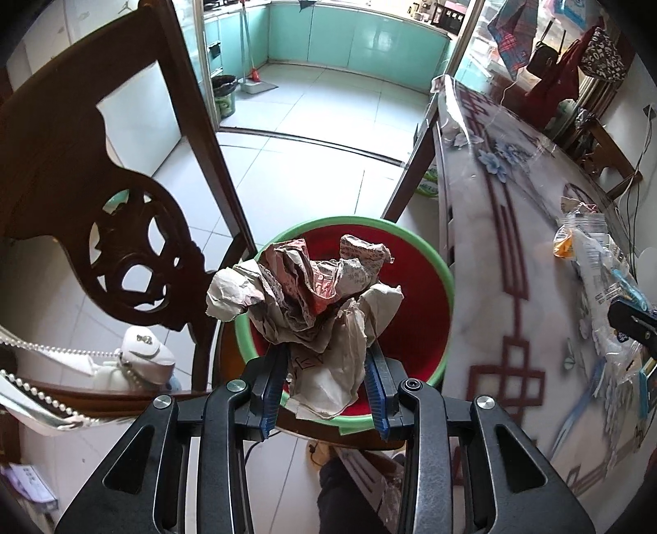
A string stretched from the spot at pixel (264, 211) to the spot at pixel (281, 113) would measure eighty-eight centimetres.
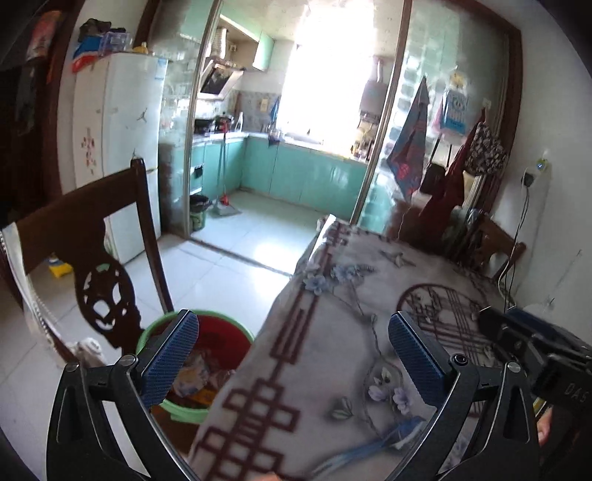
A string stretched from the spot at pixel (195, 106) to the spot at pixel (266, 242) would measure one hundred twenty-eight centimetres.
